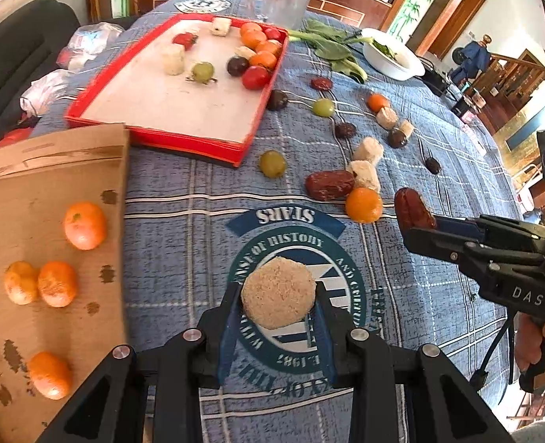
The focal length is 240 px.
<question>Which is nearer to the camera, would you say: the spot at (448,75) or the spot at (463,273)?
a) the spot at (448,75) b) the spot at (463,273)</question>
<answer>b</answer>
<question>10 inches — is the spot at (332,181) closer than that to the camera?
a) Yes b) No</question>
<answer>a</answer>
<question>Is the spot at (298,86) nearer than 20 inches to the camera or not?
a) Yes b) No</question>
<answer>a</answer>
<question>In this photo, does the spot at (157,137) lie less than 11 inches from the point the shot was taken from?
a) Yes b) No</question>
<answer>a</answer>
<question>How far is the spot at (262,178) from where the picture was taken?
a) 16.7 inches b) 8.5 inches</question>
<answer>b</answer>
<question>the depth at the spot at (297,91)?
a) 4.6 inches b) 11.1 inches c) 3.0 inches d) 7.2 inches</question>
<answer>b</answer>
